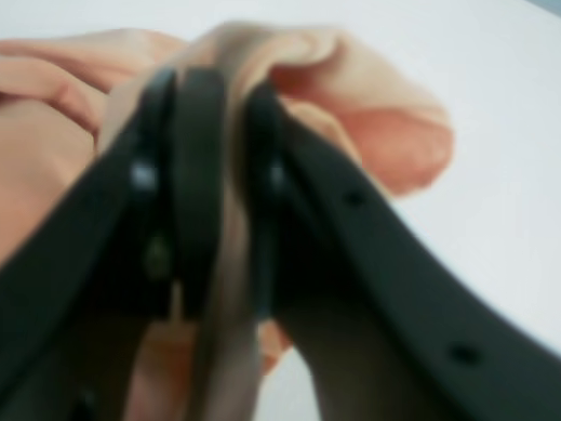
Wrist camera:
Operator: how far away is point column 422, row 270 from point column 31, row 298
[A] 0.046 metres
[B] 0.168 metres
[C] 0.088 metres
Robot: A
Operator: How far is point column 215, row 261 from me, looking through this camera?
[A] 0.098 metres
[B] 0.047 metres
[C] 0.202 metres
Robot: A
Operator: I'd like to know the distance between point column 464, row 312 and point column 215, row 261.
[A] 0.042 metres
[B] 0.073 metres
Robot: A
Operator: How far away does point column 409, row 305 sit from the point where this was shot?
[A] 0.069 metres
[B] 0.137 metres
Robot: A
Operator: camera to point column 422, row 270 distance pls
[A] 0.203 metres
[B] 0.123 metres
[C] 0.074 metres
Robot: C
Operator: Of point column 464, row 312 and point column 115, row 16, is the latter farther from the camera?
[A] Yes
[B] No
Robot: A
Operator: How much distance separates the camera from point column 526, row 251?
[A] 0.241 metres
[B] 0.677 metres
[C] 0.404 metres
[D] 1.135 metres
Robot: C
